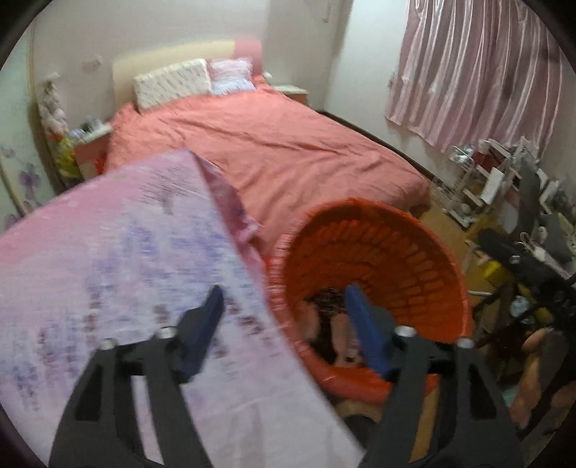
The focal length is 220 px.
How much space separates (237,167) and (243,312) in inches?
29.07

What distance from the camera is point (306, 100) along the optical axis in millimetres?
2176

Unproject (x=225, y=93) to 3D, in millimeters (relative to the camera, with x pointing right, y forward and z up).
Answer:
(-547, 1642, 1257)

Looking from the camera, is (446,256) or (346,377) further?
(446,256)

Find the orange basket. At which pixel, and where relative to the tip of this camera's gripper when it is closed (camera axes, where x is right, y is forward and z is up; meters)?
(414, 252), offset (0.218, 0.201, 0.003)

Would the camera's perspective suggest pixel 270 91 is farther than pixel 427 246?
Yes

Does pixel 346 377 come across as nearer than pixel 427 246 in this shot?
Yes

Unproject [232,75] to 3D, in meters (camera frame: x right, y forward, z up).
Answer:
(-0.518, 1.673, 1.518)

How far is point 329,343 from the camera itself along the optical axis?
35.1 cm

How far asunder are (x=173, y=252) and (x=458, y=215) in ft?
6.598

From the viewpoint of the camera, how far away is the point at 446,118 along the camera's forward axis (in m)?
1.458

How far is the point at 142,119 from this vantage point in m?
1.209

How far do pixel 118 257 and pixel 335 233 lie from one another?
0.310 meters

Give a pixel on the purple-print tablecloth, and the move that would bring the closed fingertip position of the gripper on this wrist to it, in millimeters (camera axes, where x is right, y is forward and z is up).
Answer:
(126,270), offset (-174, 61, -5)

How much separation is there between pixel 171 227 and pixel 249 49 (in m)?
2.372

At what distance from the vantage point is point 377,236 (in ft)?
1.172

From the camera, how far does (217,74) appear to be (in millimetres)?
1601

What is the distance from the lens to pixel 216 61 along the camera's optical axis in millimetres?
1564

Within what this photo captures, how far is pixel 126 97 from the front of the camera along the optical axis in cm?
129.3
